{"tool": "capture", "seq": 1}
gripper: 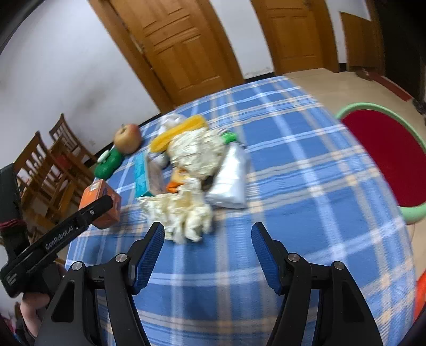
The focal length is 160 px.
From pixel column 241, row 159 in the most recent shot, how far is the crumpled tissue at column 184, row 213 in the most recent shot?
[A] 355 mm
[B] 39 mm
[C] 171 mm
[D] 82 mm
D
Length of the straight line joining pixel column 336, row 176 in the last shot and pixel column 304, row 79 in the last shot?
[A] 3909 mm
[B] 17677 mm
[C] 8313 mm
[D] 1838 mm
D
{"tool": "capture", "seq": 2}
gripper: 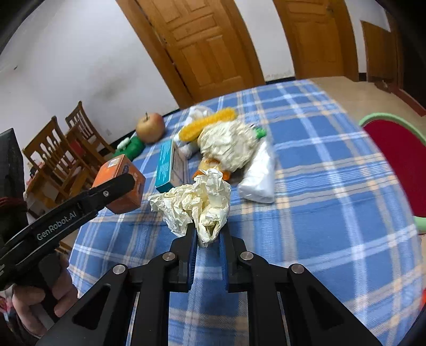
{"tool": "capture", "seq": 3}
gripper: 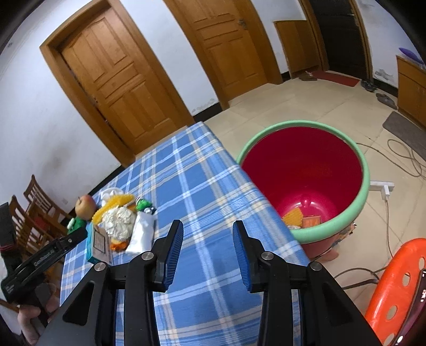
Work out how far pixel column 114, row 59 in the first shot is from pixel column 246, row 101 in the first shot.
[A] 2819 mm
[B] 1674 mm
B
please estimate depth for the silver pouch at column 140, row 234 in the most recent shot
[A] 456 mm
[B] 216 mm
B
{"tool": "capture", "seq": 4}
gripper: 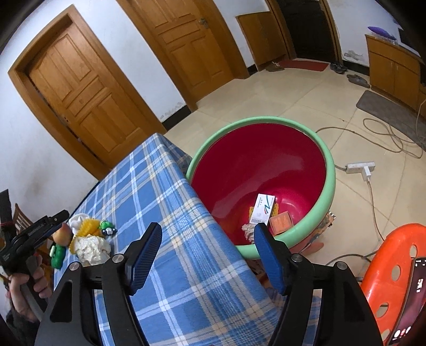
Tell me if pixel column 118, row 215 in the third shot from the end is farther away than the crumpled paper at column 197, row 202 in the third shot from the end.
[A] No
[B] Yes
B
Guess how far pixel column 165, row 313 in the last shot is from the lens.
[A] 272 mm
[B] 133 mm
B
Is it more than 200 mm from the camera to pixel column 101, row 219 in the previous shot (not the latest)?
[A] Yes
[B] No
A
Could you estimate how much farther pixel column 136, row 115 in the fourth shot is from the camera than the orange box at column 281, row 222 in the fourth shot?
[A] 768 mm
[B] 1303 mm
B
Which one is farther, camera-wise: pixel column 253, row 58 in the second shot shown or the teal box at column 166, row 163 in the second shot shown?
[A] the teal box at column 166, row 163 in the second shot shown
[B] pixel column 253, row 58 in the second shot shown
B
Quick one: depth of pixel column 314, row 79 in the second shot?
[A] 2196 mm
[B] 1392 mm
B
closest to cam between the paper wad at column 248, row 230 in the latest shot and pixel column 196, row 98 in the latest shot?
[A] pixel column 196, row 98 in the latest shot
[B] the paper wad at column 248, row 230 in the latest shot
B
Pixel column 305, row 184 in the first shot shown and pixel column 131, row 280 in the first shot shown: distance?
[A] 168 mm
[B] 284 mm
A
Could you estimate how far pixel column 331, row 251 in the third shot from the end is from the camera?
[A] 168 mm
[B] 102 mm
B
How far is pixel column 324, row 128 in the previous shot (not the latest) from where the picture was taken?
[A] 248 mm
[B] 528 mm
A
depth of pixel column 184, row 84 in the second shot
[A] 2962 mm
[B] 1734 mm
B
